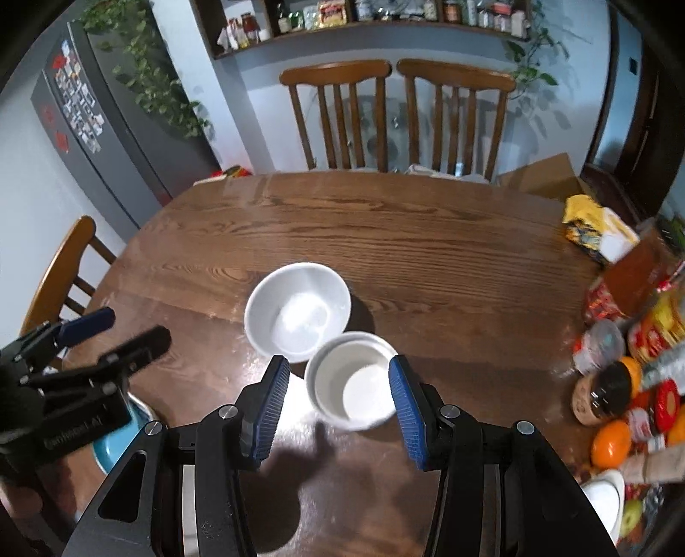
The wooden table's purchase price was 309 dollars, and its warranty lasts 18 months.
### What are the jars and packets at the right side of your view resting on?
They are crowded together on the right side of the wooden table.

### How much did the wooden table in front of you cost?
309 dollars

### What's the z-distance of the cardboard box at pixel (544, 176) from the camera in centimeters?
About 90.5 centimetres.

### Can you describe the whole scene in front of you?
I'm looking down at a brown wooden dining table with two white bowls near my blue-padded gripper fingers and a crowd of jars, packets and orange items along the right side. Wooden chairs stand around the table, and behind it there is a shelf of small containers on a pale wall. A grey fridge-like cabinet with pictures on it and a trailing green plant are at the upper left.

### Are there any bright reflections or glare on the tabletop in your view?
Yes, there is a bright patch of glare on the table near your gripper's fingers.

